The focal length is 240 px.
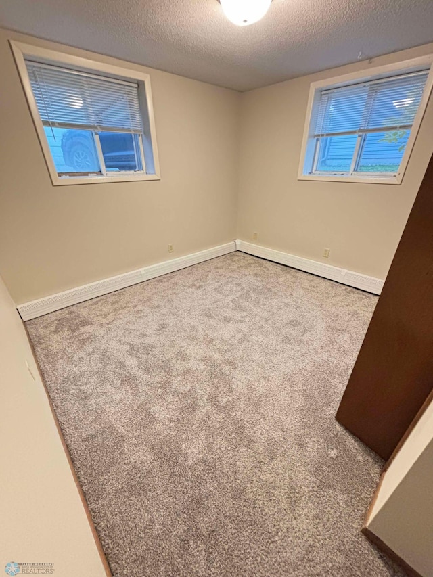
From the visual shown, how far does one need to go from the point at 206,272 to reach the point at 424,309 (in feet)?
8.74

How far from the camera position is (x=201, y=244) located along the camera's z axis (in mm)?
3725

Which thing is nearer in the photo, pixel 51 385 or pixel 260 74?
pixel 51 385

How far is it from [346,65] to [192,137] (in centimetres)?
177

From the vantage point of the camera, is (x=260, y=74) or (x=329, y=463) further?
(x=260, y=74)

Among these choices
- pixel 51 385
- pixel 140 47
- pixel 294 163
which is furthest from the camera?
pixel 294 163

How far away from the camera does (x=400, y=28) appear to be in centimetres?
174

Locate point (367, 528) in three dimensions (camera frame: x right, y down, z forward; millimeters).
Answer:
(624, 995, 995)

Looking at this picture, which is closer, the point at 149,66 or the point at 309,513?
the point at 309,513

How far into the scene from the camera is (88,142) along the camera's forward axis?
7.98 ft

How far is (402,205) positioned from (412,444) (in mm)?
2386

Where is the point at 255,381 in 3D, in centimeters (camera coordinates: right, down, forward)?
(28, 67, 172)

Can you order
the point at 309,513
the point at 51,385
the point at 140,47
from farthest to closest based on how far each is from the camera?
the point at 140,47
the point at 51,385
the point at 309,513

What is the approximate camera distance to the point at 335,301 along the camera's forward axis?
2.70m

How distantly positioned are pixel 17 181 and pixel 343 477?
313 cm

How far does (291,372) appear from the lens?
1790 millimetres

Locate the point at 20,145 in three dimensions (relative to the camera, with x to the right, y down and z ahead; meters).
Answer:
(-1.65, -1.21, 2.02)

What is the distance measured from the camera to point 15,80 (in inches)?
74.0

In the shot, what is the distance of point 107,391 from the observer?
5.44ft

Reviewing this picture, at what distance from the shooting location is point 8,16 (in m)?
1.60

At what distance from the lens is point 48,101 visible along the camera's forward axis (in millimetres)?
2105

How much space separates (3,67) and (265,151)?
2.77m

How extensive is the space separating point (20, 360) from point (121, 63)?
9.03 ft
